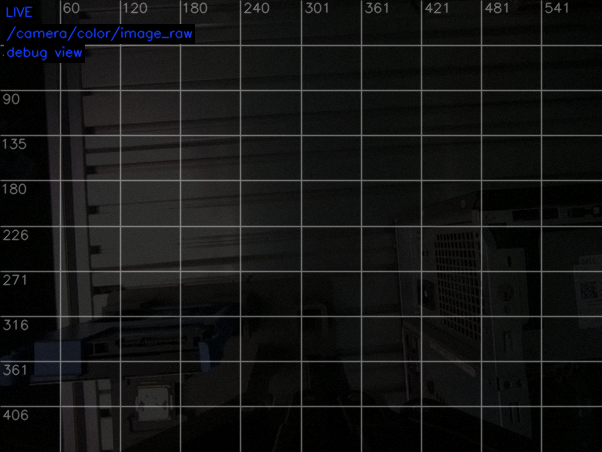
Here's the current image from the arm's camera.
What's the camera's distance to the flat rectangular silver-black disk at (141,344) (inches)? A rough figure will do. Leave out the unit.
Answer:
8
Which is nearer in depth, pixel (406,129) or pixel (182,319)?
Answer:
pixel (182,319)
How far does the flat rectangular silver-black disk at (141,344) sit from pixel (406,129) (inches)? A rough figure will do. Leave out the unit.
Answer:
12
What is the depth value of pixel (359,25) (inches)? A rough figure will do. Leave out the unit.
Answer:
15
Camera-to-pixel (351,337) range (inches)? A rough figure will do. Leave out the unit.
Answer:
15
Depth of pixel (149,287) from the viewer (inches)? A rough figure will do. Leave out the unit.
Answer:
14
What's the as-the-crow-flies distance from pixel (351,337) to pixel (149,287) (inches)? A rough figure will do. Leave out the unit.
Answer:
8
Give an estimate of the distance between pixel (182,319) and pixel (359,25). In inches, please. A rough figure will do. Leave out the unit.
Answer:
13
